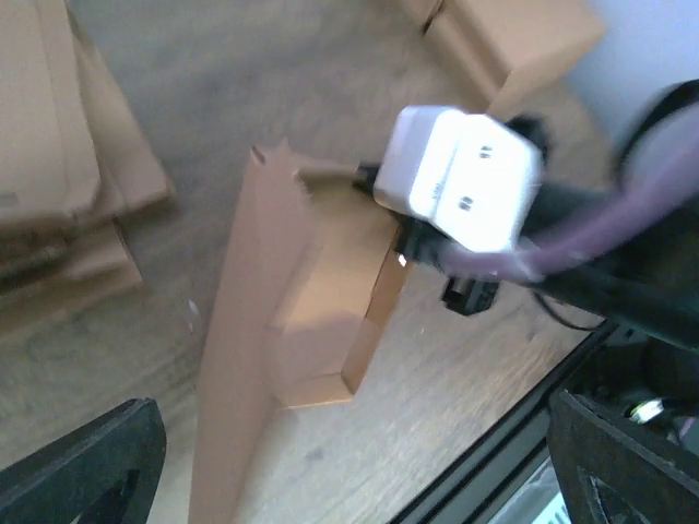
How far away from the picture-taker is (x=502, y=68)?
520 mm

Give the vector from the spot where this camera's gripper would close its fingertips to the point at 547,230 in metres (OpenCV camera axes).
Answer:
(0.088, -0.051, 0.099)

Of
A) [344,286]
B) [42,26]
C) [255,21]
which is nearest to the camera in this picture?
[344,286]

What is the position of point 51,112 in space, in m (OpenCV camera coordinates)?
(-0.276, -0.140, 0.386)

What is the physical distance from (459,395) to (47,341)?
1.256 feet

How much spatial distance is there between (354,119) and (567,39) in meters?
0.314

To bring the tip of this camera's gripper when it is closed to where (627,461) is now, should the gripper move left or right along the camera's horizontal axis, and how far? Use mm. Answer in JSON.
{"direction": "right", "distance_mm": 47}

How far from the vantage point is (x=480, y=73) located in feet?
1.773

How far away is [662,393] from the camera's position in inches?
15.74

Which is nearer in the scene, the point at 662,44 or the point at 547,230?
the point at 547,230

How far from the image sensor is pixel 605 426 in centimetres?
7.8

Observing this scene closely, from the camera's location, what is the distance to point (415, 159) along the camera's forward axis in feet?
0.511

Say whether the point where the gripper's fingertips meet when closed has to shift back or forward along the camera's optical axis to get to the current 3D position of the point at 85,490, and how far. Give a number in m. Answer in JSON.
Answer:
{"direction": "back", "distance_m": 0.019}

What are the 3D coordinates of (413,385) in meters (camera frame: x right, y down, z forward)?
(0.060, 0.122, 0.433)

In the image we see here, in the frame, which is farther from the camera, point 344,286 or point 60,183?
point 60,183

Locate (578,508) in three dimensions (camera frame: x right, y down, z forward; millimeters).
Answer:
(46, 50, 88)

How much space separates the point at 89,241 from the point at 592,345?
551 mm

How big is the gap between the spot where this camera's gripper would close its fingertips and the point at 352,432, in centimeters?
33.0

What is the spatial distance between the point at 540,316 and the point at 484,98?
0.930ft

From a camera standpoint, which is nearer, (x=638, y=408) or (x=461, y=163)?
(x=461, y=163)

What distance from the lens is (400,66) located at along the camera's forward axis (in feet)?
1.816

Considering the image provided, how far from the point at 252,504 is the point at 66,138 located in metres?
0.363

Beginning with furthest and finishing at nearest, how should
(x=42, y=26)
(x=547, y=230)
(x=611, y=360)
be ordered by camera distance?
(x=611, y=360) > (x=42, y=26) > (x=547, y=230)

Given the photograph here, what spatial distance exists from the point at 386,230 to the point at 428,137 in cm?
15.5

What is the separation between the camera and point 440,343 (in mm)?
455

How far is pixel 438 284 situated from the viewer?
476 mm

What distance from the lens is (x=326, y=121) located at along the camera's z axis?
495mm
